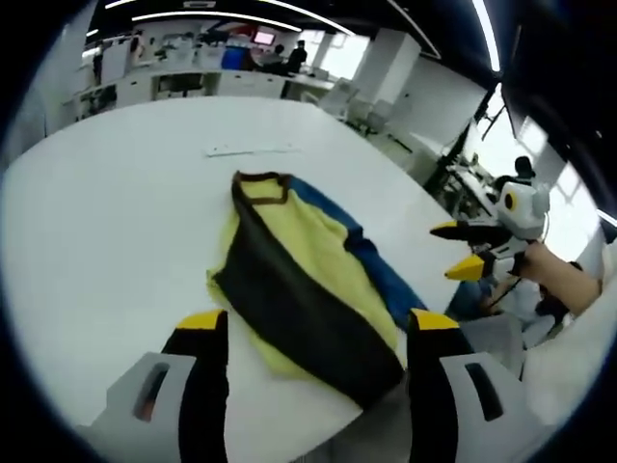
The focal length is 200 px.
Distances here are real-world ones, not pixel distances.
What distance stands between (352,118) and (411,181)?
117.35 inches

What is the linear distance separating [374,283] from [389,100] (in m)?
4.646

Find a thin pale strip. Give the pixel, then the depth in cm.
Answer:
(249, 149), 49.7 cm

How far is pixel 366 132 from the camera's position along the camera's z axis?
11.309ft

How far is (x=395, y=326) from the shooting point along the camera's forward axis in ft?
0.946

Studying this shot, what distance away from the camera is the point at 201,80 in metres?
2.129

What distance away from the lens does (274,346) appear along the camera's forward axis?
0.192 m

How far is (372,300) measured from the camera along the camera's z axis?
0.285 meters

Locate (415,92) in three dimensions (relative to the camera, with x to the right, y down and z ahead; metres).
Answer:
(2.337, -3.156, 3.625)

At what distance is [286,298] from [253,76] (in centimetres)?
242.6

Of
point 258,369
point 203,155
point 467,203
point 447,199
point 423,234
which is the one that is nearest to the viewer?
point 258,369

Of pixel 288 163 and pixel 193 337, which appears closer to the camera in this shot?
pixel 193 337

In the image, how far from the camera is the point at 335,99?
2.110 metres

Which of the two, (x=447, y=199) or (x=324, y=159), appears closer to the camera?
(x=324, y=159)

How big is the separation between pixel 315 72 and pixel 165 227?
14.575 feet

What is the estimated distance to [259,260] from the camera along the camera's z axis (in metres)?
0.251

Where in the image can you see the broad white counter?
(116,193)

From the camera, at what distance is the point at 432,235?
0.525m

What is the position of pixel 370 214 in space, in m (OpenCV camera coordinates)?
(0.130, -0.029, 0.481)
